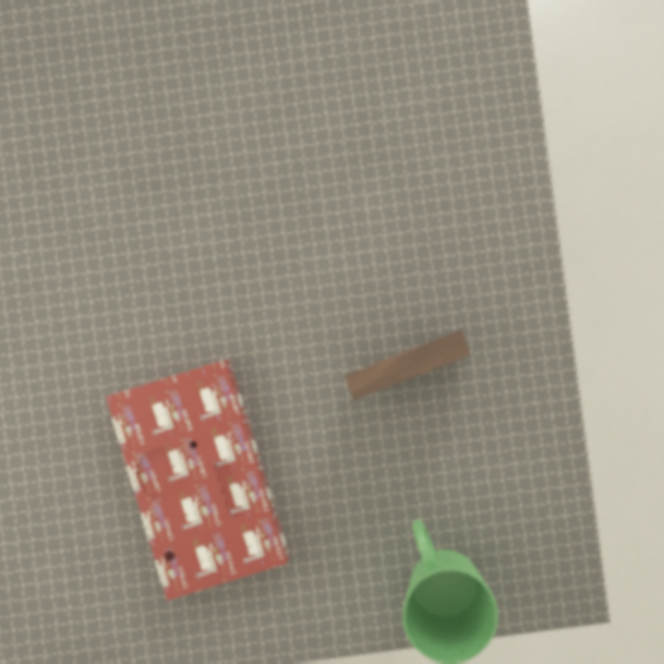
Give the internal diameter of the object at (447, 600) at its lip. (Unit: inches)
3.3
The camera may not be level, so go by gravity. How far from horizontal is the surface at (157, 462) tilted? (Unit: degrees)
1
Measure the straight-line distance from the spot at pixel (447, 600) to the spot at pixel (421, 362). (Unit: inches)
10.4
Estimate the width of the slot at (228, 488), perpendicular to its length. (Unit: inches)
0.6
